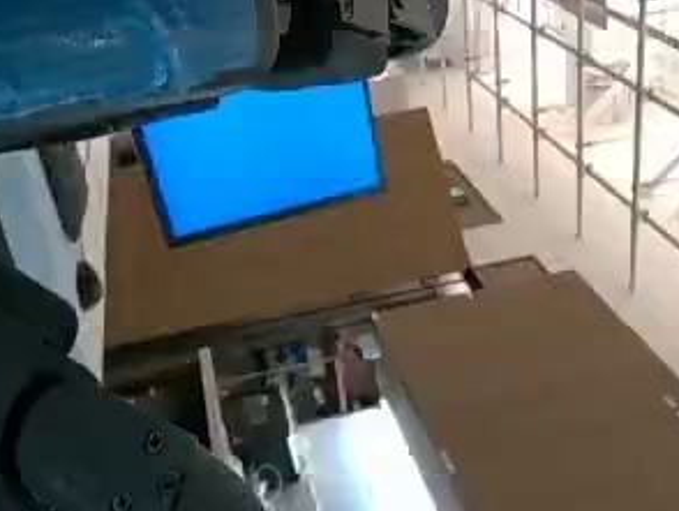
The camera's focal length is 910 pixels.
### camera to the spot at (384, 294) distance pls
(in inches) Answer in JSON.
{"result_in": 155.0}

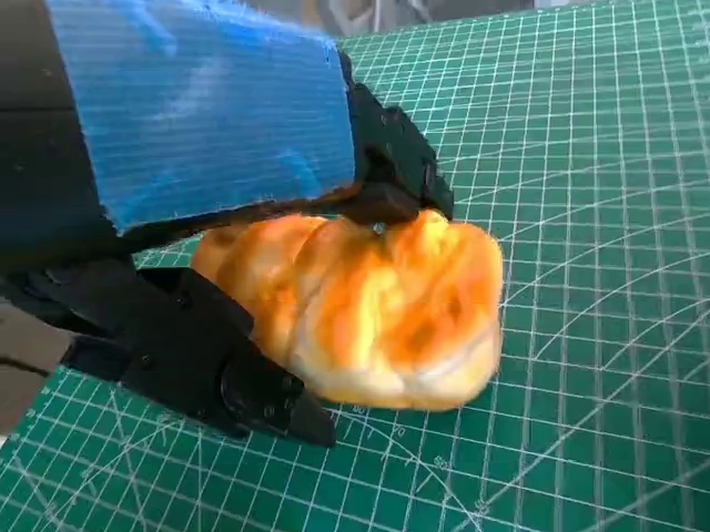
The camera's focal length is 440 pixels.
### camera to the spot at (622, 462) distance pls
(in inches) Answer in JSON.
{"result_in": 4.5}

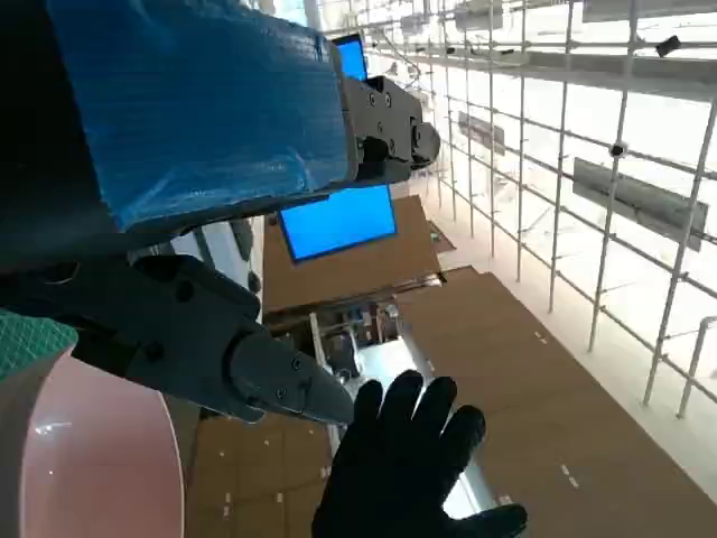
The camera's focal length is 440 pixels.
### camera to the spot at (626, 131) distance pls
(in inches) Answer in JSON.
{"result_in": 118.7}

